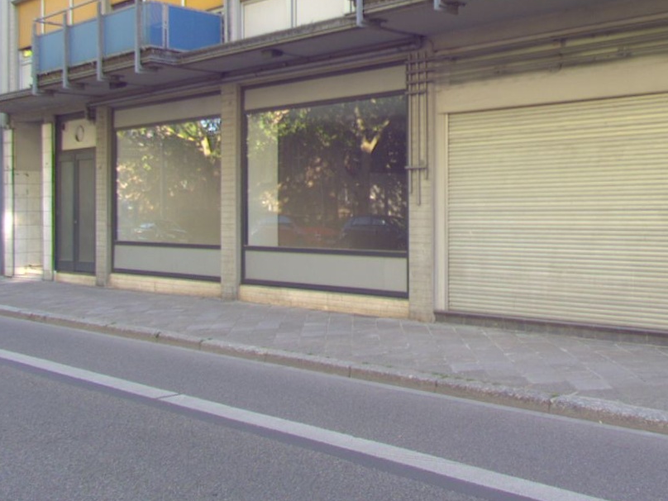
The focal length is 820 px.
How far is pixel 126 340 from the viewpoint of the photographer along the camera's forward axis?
10958mm

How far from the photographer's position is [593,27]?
8.58 meters

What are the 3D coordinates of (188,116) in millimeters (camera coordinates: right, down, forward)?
(-2454, -2252, 14233)

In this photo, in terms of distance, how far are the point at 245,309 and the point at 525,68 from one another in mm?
5499

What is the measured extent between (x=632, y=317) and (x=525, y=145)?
2250mm

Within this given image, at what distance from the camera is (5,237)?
63.0ft

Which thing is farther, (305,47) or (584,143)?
(305,47)

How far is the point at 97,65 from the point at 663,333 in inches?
372

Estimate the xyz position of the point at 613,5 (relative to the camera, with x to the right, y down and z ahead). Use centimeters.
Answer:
(300, -254, 849)

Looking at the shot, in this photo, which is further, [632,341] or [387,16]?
[387,16]

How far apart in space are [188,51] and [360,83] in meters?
2.80

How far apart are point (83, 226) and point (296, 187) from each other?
16.2 ft

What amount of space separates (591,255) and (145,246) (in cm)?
907

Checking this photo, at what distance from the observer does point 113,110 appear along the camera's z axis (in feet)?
51.8

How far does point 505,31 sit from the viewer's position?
943cm

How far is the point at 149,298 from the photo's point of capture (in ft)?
47.9

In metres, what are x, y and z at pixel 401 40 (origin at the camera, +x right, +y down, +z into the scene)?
(0.89, -2.67, 10.63)

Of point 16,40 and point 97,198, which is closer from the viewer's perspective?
point 97,198

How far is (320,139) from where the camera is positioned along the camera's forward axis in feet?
65.3

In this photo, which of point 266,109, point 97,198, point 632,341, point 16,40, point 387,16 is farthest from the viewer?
point 16,40

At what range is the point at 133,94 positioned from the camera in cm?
1529

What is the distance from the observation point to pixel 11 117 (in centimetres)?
1900

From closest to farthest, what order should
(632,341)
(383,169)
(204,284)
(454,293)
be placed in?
(632,341), (454,293), (204,284), (383,169)
